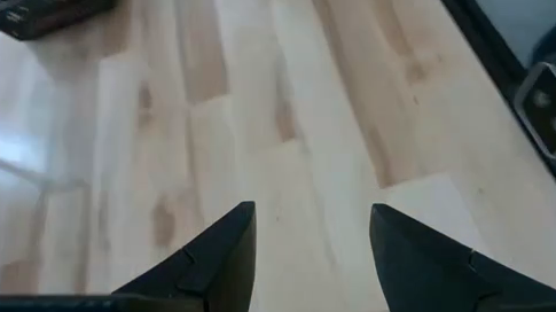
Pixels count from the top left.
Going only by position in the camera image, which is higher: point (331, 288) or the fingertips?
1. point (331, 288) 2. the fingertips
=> 2.
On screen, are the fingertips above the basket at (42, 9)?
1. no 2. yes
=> 1.
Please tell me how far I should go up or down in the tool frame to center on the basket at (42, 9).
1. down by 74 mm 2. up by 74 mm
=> 2.
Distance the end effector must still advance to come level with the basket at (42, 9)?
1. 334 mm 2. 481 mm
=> 1.
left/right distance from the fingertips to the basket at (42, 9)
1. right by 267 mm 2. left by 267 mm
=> 2.
